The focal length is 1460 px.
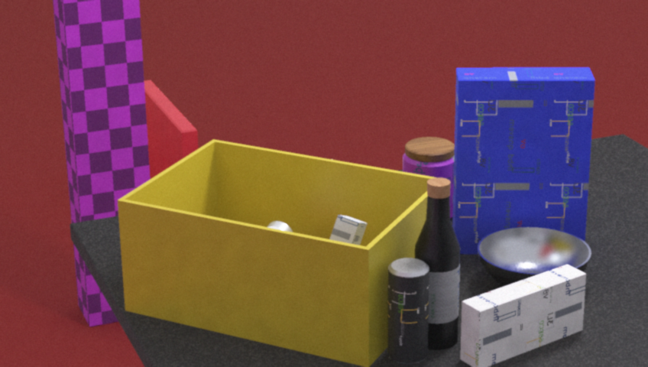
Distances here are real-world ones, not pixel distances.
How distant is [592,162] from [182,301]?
0.894 m

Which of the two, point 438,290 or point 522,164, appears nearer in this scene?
point 438,290

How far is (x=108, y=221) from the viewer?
2.364 m

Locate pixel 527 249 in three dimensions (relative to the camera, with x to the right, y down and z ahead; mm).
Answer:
(305, 99, 2190)

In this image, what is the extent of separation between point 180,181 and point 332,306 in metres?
0.360

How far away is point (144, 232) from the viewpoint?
2008 mm

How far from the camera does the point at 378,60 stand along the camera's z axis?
550.3 centimetres

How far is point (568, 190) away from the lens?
218.8 cm

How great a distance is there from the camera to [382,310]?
1928mm

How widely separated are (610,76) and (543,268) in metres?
3.236

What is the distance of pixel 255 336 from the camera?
1.983 m

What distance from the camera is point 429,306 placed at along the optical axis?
193.5 centimetres

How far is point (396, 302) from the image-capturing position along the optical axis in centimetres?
188.8

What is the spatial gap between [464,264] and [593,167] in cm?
46.5

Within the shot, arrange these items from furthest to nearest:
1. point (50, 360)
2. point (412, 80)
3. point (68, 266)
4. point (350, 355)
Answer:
point (412, 80) > point (68, 266) > point (50, 360) > point (350, 355)

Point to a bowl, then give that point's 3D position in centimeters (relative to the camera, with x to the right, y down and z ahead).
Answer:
(529, 252), at (30.8, 10.3, 218.8)

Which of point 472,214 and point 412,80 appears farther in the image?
point 412,80

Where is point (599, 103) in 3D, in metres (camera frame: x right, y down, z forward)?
(0.946, -0.274, 5.020)

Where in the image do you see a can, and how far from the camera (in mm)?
[408, 311], 1887 mm
